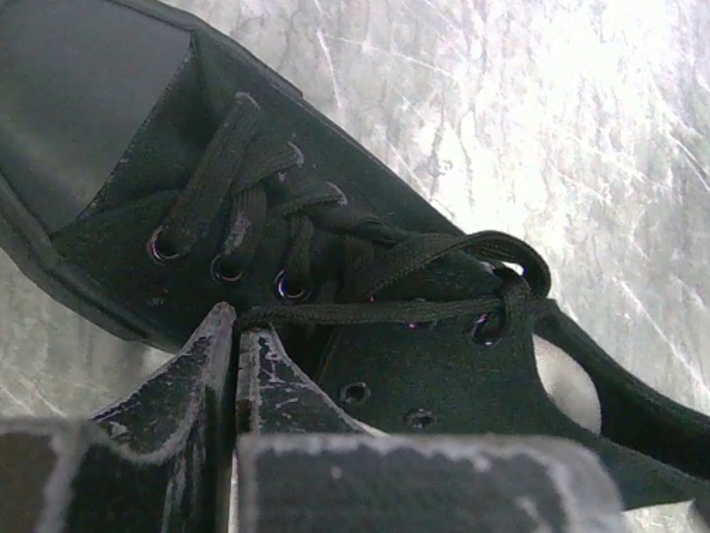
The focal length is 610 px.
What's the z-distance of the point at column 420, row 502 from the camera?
3.3 cm
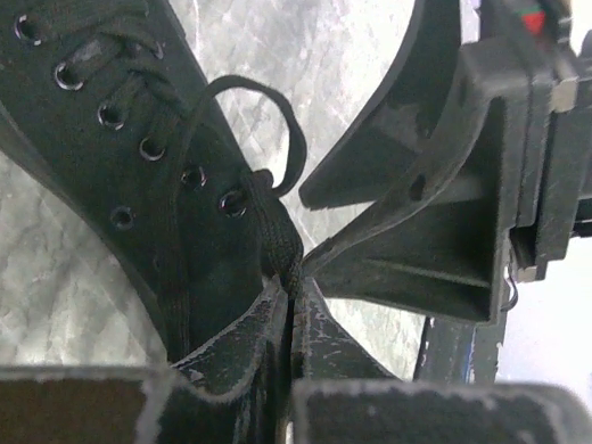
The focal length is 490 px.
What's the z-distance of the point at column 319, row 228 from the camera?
29.6 cm
